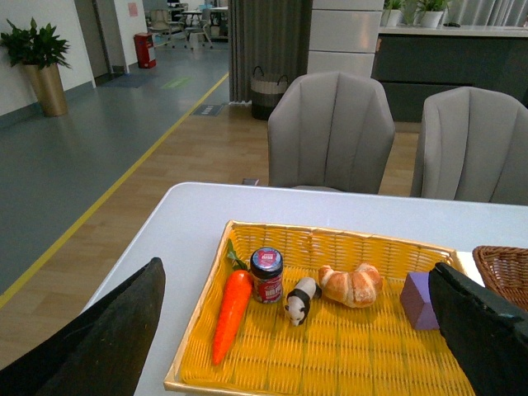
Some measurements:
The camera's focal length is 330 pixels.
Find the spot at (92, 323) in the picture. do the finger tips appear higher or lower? higher
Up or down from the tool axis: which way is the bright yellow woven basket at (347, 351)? down
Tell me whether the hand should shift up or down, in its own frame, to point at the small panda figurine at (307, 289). down
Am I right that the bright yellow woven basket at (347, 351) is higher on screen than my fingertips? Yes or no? no
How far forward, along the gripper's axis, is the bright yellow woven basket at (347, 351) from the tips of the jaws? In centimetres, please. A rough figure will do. 20 cm
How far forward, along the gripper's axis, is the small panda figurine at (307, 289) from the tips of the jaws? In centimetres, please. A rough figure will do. 27 cm
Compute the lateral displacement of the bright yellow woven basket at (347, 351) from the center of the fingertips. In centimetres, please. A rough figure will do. right 10 cm
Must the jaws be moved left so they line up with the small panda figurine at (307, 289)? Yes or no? no
